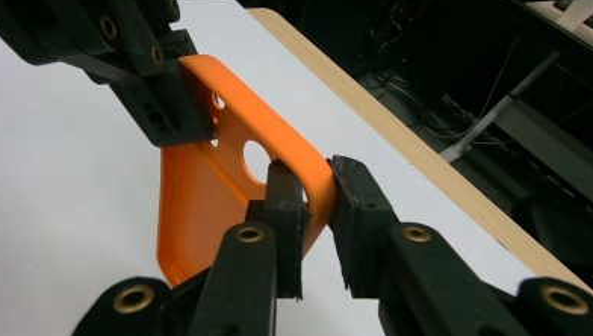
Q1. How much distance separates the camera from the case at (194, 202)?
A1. Roughly 15.9 cm from the viewpoint.

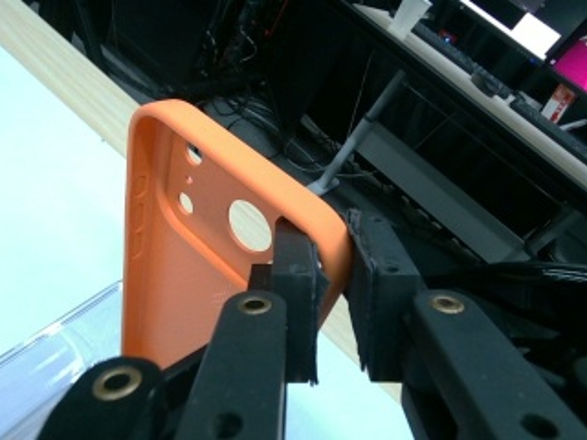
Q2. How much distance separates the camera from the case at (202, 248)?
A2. Roughly 14.0 cm from the viewpoint.

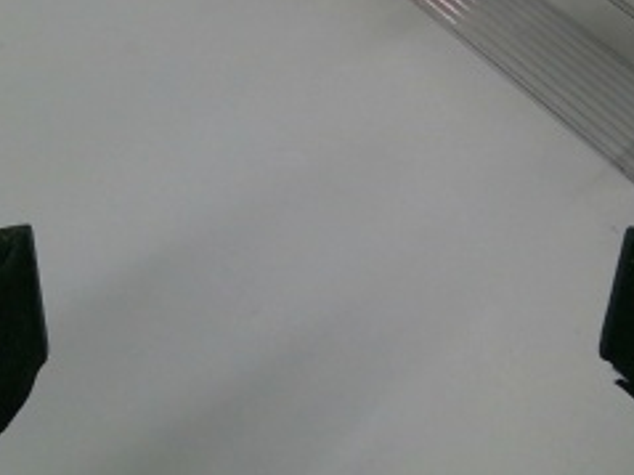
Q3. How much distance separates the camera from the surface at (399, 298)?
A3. Roughly 26.2 cm from the viewpoint.

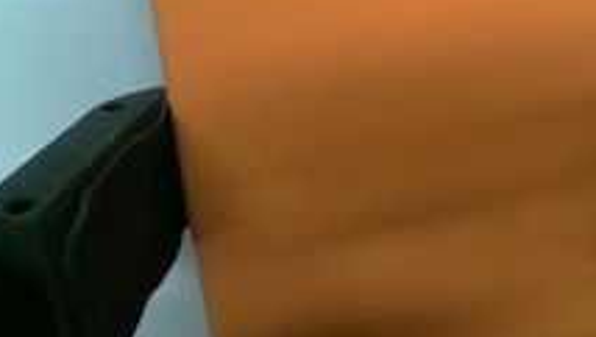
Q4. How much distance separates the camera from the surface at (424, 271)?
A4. Roughly 8.5 cm from the viewpoint.

